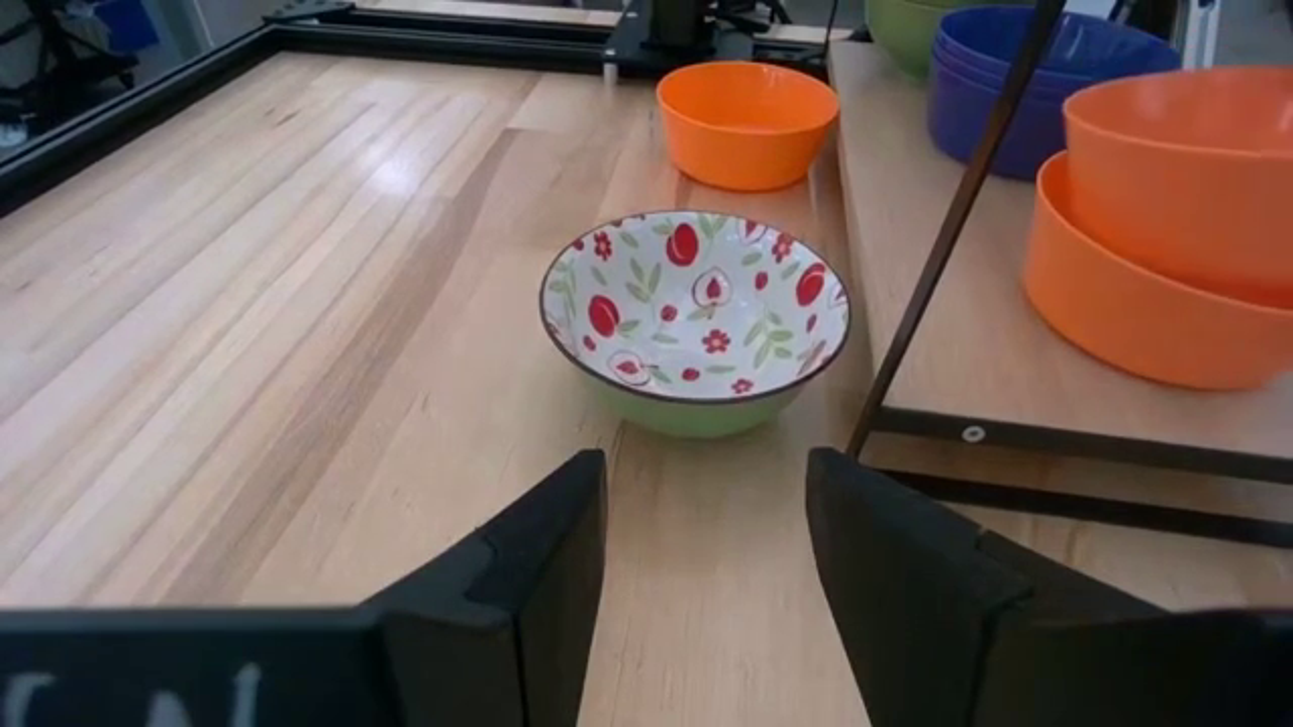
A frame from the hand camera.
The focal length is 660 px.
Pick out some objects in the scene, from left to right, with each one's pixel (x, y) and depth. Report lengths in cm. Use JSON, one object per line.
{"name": "floral patterned bowl", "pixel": [687, 322], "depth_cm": 30.6}
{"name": "orange bowl", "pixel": [728, 126], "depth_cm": 47.3}
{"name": "dark blue bowl", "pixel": [958, 114], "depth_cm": 35.0}
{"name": "wooden shelf", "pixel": [980, 350], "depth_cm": 25.2}
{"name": "dark blue bowl", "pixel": [1083, 51], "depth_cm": 37.2}
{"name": "orange bowl", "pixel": [1140, 322], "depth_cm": 21.4}
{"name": "orange bowl", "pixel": [1186, 176], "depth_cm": 20.4}

